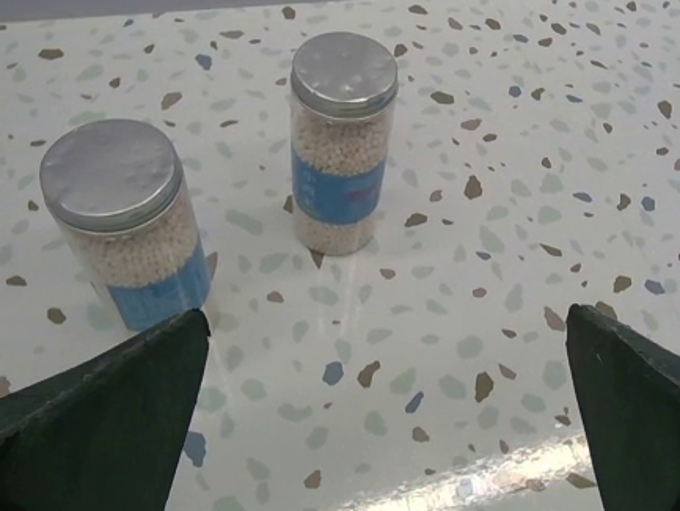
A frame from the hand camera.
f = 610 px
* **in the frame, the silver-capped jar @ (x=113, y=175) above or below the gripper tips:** Above.
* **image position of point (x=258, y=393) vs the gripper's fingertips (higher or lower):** Lower.
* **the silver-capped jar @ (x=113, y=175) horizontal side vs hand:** Left.
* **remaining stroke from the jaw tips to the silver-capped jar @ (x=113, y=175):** 11.1 cm.
